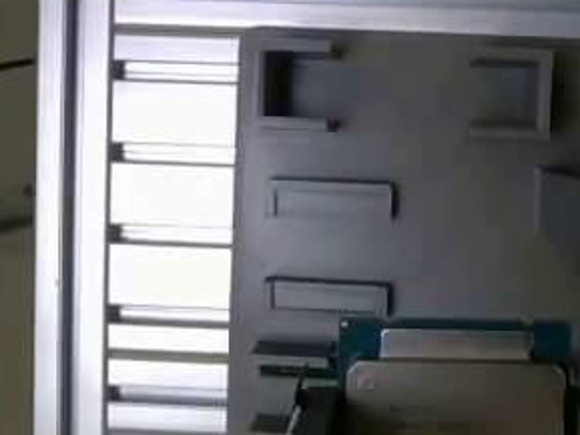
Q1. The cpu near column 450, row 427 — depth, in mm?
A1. The camera is 154 millimeters from the cpu near column 450, row 427.

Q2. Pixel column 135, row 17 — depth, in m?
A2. Its depth is about 0.385 meters.

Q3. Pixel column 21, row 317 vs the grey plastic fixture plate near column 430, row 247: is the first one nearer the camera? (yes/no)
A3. no

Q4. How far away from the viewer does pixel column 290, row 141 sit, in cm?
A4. Maybe 37.4 centimeters.

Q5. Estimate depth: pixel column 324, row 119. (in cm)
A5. It's 33.5 centimeters away.

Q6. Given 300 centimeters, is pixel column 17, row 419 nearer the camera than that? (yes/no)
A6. yes

